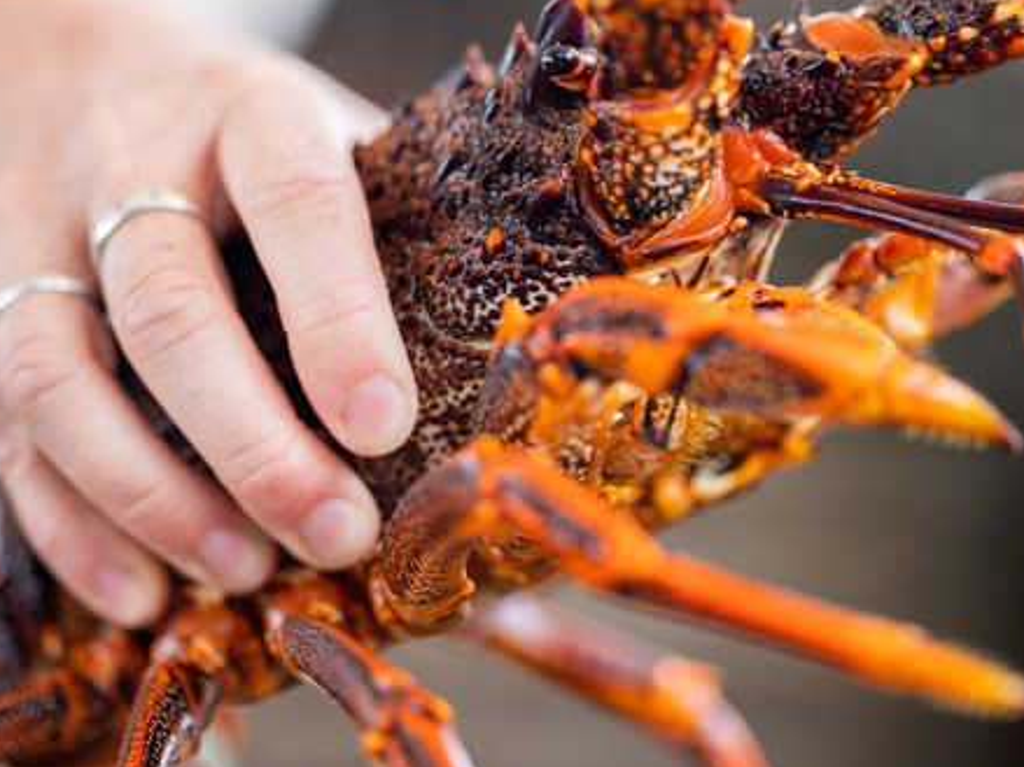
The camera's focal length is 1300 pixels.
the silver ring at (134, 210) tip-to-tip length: 0.018 m.
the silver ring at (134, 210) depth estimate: 0.222 m.
